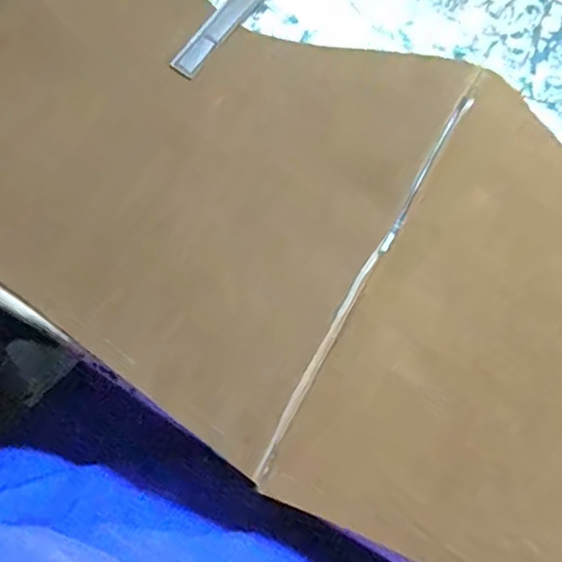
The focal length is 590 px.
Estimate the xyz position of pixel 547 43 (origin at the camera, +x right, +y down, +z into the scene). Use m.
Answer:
(0.196, -0.175, 0.443)

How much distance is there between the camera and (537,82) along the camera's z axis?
0.43m

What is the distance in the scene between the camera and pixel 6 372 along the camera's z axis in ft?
1.89

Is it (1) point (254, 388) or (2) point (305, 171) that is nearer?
(1) point (254, 388)

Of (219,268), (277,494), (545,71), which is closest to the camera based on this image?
(277,494)

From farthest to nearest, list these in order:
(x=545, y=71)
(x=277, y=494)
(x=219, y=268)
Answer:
(x=545, y=71)
(x=219, y=268)
(x=277, y=494)

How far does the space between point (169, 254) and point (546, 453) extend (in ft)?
0.86

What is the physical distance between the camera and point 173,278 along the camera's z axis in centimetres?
37.9

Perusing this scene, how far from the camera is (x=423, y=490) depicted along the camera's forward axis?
35.5 cm

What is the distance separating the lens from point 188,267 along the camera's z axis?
1.251 feet

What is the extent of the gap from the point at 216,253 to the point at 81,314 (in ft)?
0.31

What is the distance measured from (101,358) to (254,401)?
3.92 inches

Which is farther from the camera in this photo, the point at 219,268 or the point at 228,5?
the point at 228,5

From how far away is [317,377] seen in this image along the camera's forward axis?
359 mm

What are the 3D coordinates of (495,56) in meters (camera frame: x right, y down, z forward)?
(0.155, -0.163, 0.437)

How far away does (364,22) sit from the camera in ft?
1.45

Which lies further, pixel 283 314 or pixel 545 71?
pixel 545 71

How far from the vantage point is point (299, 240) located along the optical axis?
15.26 inches

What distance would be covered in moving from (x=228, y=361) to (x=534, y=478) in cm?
19.5

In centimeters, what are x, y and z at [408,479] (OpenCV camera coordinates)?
(7.5, 11.7, 35.5)

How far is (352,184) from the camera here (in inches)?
15.69

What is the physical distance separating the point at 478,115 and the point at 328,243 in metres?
0.14

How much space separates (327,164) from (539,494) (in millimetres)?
241
